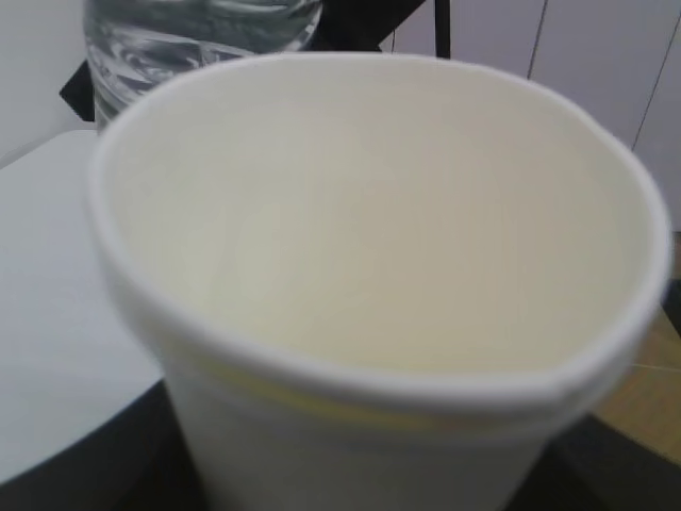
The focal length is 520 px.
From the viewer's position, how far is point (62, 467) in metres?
0.063

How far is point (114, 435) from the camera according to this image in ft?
0.229

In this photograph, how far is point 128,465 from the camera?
0.064m

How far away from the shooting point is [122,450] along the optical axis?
6.7cm
